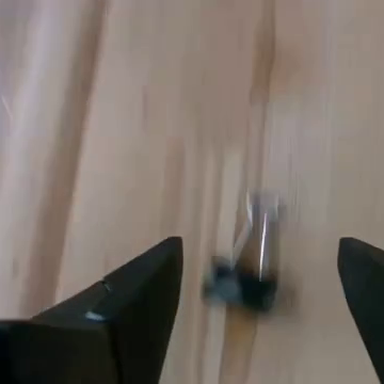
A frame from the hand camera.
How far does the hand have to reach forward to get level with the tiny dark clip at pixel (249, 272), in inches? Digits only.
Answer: 2
